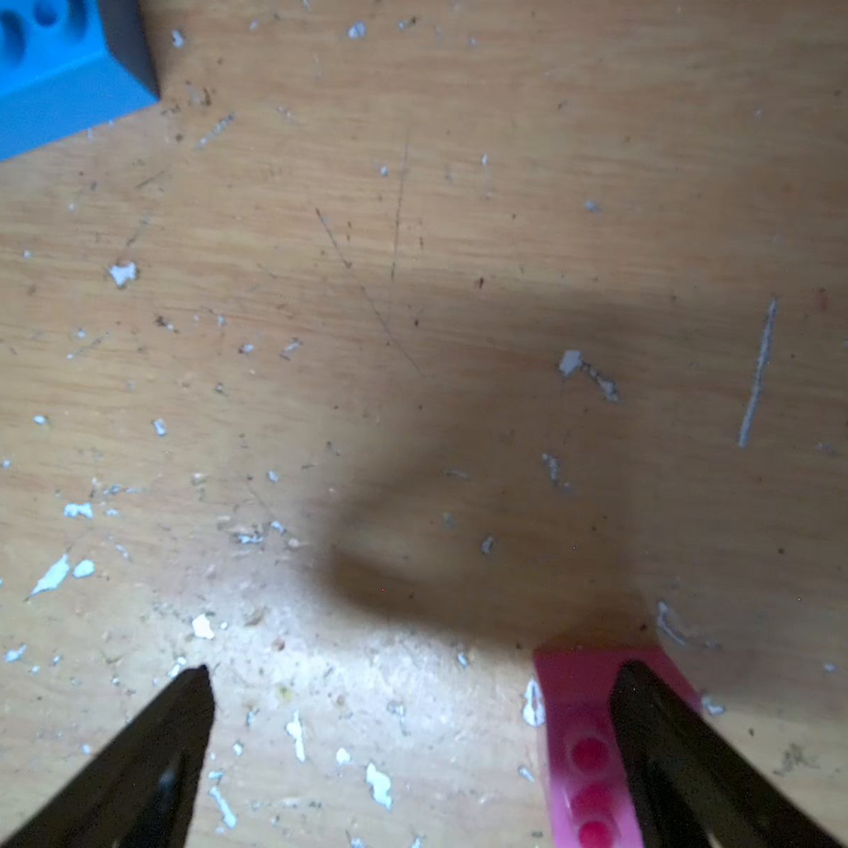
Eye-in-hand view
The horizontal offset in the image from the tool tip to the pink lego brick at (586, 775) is 4 cm right.
